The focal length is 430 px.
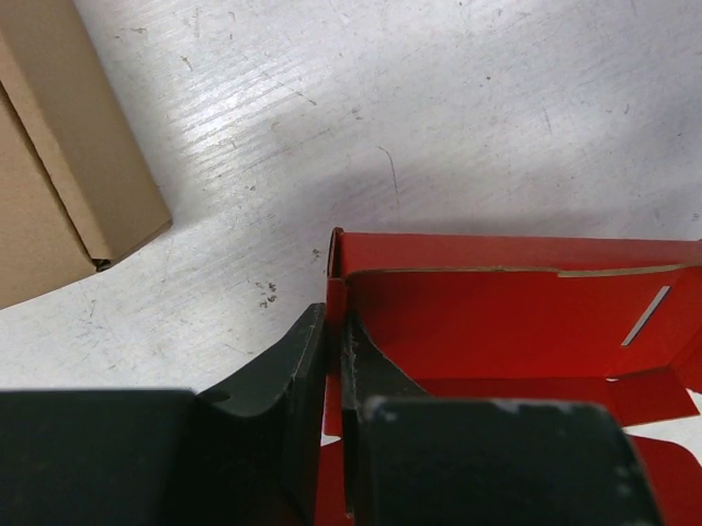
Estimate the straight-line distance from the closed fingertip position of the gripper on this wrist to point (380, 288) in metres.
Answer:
0.023

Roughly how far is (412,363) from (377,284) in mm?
48

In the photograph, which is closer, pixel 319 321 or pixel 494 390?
pixel 319 321

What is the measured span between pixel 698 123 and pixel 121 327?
0.262 m

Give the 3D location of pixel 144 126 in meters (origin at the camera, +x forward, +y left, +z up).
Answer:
(0.158, 0.075, 0.052)

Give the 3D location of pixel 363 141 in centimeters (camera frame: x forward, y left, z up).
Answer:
(17.0, -0.6, 5.0)

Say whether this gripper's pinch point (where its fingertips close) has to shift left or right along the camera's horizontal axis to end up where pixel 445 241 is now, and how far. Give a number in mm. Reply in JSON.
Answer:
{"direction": "right", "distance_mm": 37}

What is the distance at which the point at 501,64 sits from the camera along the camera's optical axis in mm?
168

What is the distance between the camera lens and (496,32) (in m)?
0.165

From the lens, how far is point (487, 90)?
170 millimetres

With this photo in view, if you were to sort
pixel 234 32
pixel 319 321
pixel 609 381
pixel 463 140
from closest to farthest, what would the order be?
pixel 319 321 → pixel 234 32 → pixel 463 140 → pixel 609 381

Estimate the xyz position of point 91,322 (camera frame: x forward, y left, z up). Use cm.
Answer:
(17.5, 10.5, -2.2)

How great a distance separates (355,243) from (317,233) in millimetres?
40

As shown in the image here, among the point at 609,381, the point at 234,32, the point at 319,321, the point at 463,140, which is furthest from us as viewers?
the point at 609,381

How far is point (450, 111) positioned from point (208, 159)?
96 mm

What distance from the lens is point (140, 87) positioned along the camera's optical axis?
0.154 metres

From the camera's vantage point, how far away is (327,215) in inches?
6.92

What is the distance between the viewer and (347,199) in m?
0.175

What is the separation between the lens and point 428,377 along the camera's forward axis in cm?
19.4

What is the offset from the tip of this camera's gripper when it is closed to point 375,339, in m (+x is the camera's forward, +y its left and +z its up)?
(0.029, -0.016, -0.012)

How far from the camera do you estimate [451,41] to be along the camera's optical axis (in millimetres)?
164

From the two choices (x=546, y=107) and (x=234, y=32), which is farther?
(x=546, y=107)

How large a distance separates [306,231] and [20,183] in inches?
3.82

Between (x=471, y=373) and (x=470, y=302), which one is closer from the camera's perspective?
(x=470, y=302)

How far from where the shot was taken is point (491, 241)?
0.459ft

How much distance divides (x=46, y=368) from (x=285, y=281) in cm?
10.6

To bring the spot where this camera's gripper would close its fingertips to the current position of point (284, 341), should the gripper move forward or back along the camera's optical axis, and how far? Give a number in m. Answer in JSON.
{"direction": "back", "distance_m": 0.041}
